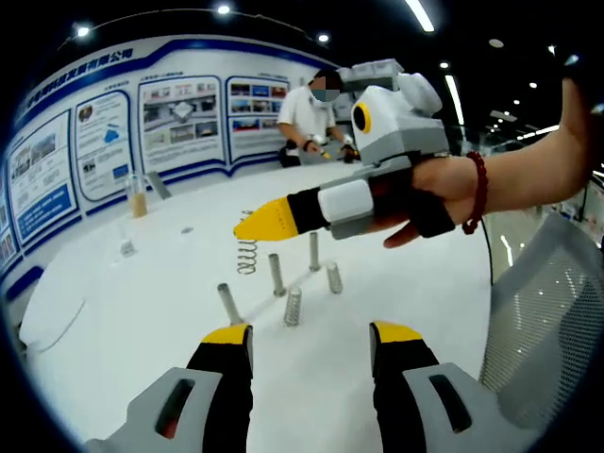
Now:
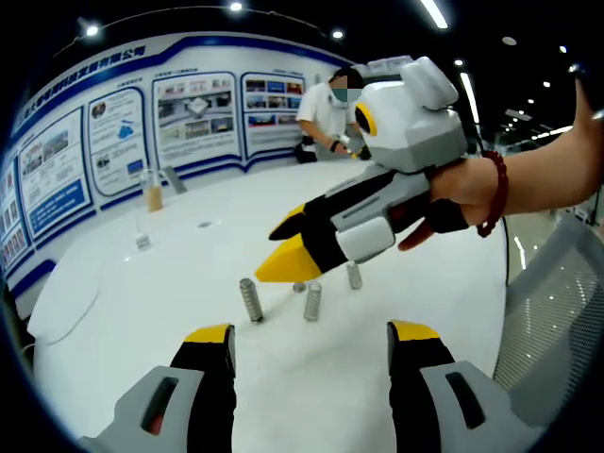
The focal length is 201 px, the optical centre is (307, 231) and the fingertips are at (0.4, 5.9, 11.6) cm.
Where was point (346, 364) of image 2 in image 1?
[328, 367]
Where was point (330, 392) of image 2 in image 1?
[313, 395]
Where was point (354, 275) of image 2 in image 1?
[334, 279]
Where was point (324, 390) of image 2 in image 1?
[306, 393]
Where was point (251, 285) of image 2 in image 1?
[228, 290]
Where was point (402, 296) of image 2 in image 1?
[384, 299]
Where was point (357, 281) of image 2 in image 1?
[337, 285]
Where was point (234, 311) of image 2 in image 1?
[215, 318]
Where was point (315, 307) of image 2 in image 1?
[295, 311]
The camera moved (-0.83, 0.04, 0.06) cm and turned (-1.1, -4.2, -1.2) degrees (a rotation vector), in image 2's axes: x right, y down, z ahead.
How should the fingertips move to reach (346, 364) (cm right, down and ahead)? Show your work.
In image 1: (328, 367)
Lens distortion: too large to triangulate
Depth by eye ≈ 15.1 cm
Right of the camera ≈ 3.6 cm
Down from the camera ≈ 12.2 cm
From the fingertips = (right, down, depth) - fingertips = (3.6, 12.2, 15.1) - (0.4, 5.9, 11.6) = (3.2, 6.3, 3.5) cm
Between the fingers? no
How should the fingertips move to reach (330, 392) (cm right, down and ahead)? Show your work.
In image 1: (313, 395)
Lens distortion: too large to triangulate
Depth by eye ≈ 12.7 cm
Right of the camera ≈ 2.0 cm
Down from the camera ≈ 13.5 cm
From the fingertips = (right, down, depth) - fingertips = (2.0, 13.5, 12.7) - (0.4, 5.9, 11.6) = (1.6, 7.6, 1.1) cm
Between the fingers? no
